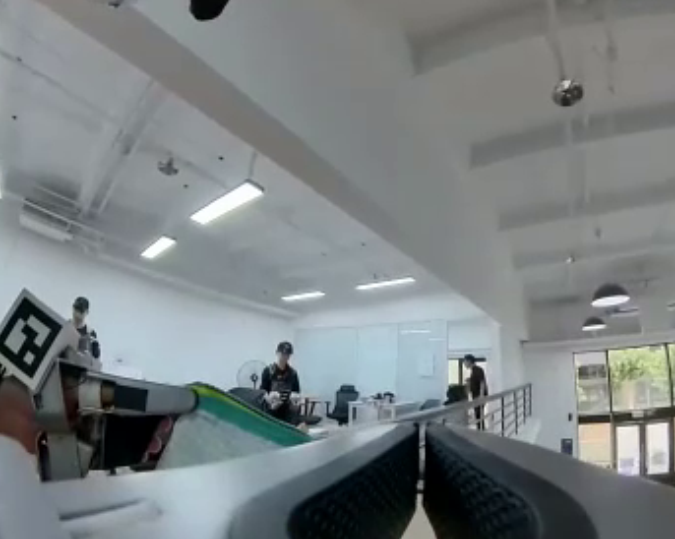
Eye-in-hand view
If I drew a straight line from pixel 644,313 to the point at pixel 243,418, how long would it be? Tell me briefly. They're about 7.3 meters apart.
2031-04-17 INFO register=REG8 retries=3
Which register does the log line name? REG8
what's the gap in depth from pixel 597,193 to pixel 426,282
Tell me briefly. By about 2.6 meters.
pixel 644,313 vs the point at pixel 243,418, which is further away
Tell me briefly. I'd go with pixel 644,313.
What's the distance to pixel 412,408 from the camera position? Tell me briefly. Pixel 412,408 sits about 5.0 meters away.
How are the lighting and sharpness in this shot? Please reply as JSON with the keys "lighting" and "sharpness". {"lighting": "bright", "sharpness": "slightly soft"}
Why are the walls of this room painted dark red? They aren't; the walls are white.
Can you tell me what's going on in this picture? A low, tilted view from a gripper shows a bright white indoor space with a few people in dark caps, some desks and office chairs, a metal railing, and a black-and-white square marker on the left.
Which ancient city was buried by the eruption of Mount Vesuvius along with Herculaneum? Pompeii was buried along with Herculaneum in AD 79.
